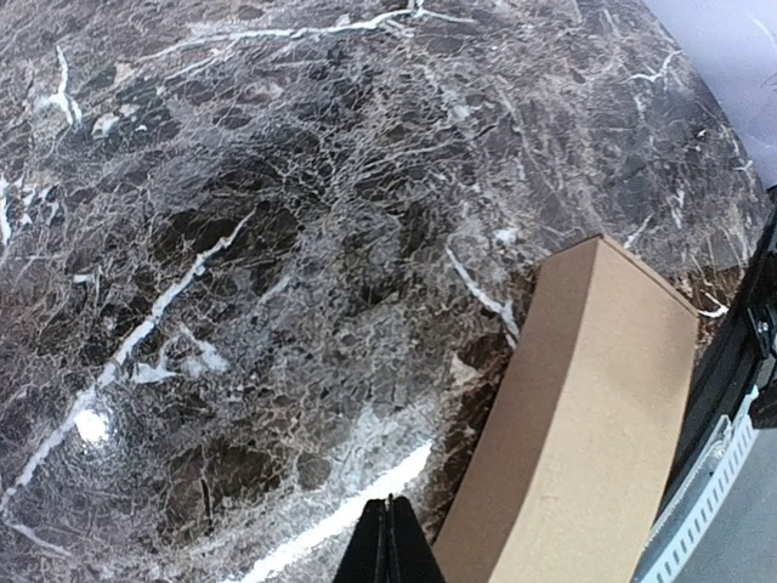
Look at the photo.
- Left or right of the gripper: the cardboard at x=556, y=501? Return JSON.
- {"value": "right"}
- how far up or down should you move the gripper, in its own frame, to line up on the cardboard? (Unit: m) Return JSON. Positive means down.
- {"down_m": 0.047}
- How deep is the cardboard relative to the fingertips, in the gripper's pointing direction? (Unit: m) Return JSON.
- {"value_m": 0.034}
